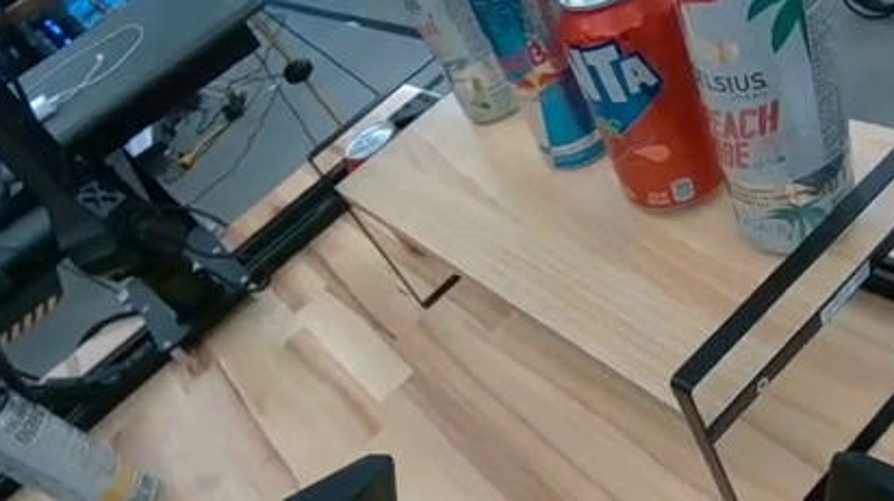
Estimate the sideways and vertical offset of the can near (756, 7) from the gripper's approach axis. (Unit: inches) right 2.4, up 3.3
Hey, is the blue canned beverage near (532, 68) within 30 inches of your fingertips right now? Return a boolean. True
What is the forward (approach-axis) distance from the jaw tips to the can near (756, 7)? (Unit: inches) 7.0
